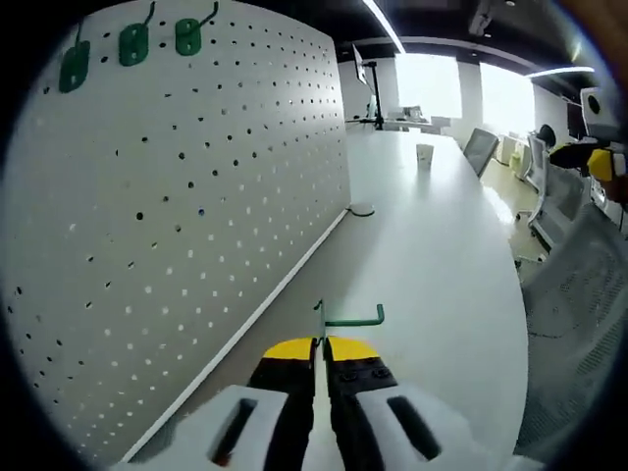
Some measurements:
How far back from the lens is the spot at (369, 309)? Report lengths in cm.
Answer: about 23.6 cm
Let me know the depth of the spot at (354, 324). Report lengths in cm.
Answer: about 22.2 cm
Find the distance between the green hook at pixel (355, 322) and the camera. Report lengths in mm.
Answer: about 223 mm
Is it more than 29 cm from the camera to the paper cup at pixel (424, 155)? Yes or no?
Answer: yes
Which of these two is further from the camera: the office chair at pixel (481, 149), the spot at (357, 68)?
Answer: the spot at (357, 68)
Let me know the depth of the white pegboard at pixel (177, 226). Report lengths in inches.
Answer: about 5.4 in
